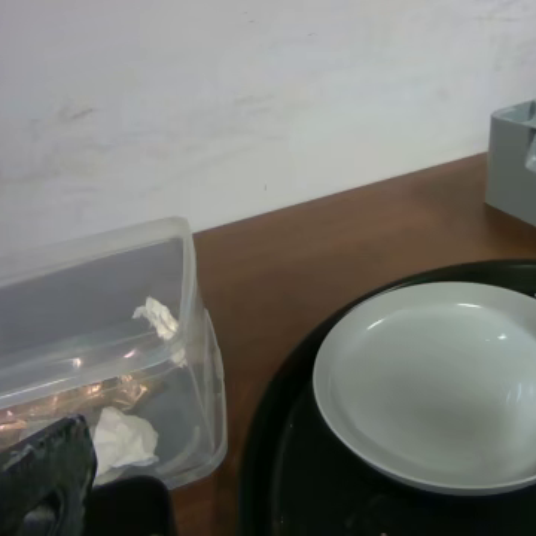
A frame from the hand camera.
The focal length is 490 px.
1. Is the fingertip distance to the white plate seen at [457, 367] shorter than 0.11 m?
no
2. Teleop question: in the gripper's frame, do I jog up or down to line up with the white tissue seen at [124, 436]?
down
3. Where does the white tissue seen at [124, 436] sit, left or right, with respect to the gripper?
left
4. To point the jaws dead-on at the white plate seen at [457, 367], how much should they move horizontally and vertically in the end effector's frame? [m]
right by 0.090 m / down by 0.143 m
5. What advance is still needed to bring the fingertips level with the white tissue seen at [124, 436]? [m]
0.143 m
